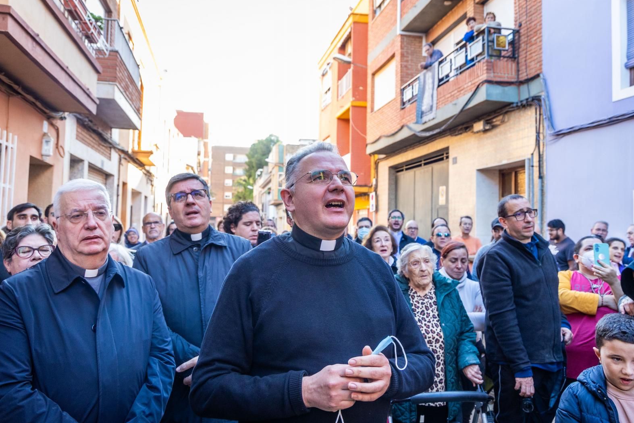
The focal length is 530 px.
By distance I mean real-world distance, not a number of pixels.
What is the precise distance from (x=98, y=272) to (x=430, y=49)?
42.5 ft

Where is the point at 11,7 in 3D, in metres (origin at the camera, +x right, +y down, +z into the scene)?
(-3.53, -2.35, 6.10)

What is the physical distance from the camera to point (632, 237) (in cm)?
724

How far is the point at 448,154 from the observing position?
14073mm

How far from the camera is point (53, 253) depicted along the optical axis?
270 cm

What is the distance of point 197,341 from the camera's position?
3.55 meters

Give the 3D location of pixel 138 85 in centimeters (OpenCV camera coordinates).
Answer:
(-476, -335, 1410)

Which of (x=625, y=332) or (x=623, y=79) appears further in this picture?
(x=623, y=79)

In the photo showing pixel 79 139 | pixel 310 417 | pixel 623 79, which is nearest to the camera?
pixel 310 417

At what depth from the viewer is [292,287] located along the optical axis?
2.15 meters

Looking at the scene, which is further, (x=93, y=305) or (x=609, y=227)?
(x=609, y=227)

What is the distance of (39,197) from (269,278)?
30.8 feet

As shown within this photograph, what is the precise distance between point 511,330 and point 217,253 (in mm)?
2299

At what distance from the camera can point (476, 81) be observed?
430 inches

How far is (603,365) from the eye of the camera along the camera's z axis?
3.27 m

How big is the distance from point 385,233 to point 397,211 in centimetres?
314

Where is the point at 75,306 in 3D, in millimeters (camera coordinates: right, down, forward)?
(-1176, 463, 2569)

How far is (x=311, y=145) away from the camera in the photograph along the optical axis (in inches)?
94.7

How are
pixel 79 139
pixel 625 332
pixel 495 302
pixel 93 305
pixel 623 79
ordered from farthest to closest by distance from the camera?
pixel 79 139 → pixel 623 79 → pixel 495 302 → pixel 625 332 → pixel 93 305

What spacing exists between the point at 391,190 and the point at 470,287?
1256 cm

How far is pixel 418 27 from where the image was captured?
15025 mm

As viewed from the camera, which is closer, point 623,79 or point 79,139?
point 623,79

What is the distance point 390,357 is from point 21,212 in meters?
4.61
